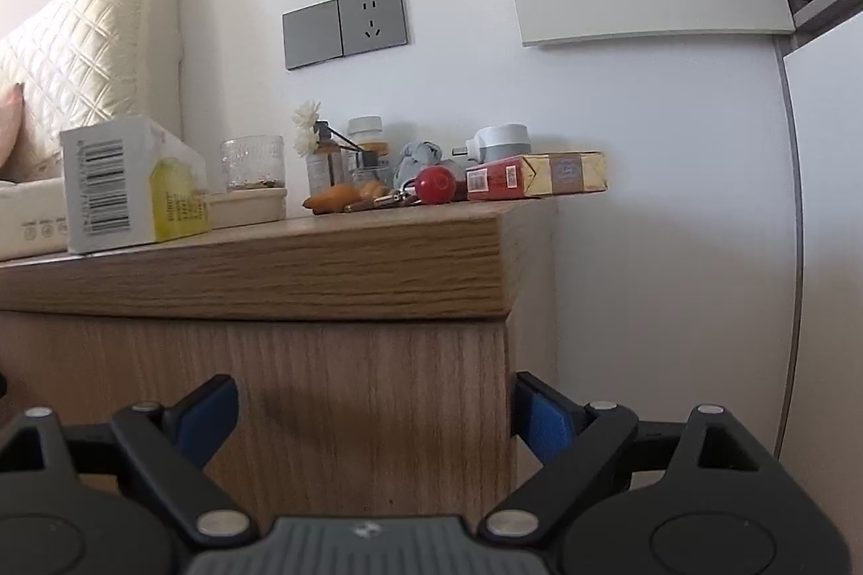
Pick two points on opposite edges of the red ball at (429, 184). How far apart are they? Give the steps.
True size ≈ 3.2 cm
Opposite edges: (414, 186), (457, 183)
Size in pixels = √((457 - 414)² + (186 - 183)²) = 43 px
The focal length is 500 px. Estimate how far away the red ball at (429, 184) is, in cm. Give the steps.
Depth = focal length · true size / size in pixels = 500 · 3.2 / 43 = 37.2 cm
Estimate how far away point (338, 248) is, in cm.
13.0
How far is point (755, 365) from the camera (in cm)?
46.5
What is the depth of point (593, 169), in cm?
23.8
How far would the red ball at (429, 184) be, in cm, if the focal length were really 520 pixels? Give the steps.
Depth = focal length · true size / size in pixels = 520 · 3.2 / 43 = 38.7 cm
